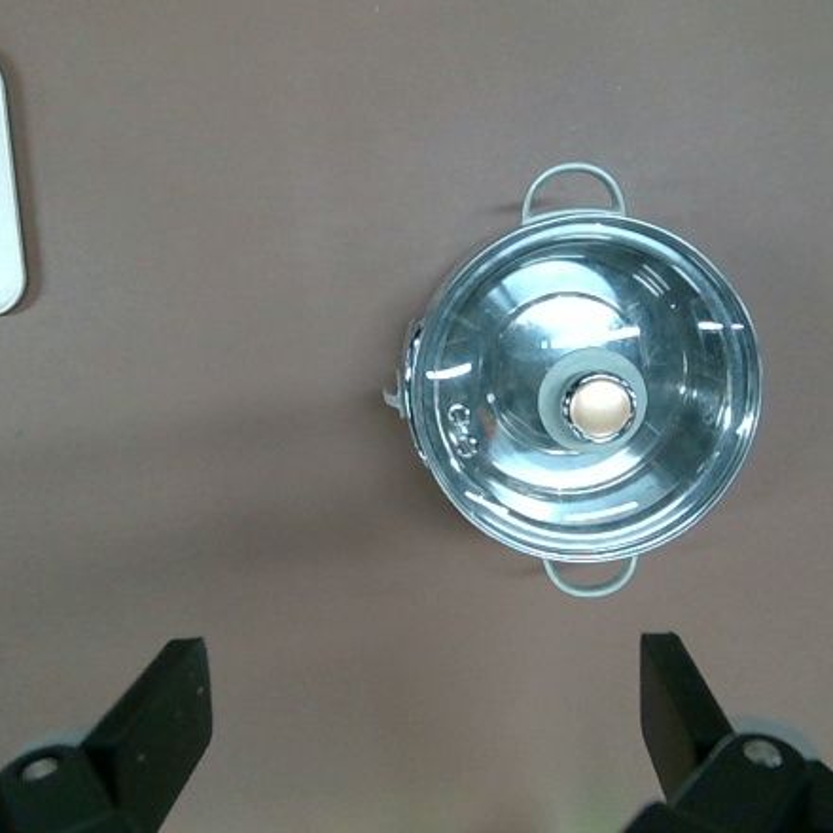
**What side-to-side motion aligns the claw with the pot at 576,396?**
For the pot at 576,396: 3.0 inches to the right.

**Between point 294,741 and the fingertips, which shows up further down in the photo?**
Point 294,741 is further down in the photo.

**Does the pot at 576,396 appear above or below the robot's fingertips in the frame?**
In the frame, the pot at 576,396 is above the robot's fingertips.

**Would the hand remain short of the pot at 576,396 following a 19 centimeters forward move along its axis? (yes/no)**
yes

